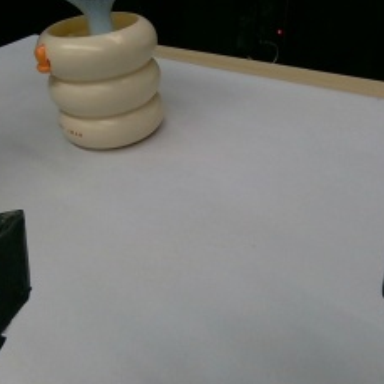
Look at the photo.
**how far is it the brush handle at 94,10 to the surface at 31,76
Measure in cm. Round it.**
Approx. 25 cm.

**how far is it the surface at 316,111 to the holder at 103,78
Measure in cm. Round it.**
Approx. 21 cm.

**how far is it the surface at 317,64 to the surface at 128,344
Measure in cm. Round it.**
Approx. 156 cm.

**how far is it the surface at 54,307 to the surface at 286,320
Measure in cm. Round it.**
Approx. 13 cm.

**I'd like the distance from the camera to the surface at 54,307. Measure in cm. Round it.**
Approx. 21 cm.

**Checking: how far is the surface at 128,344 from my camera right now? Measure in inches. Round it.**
Approx. 7 in.

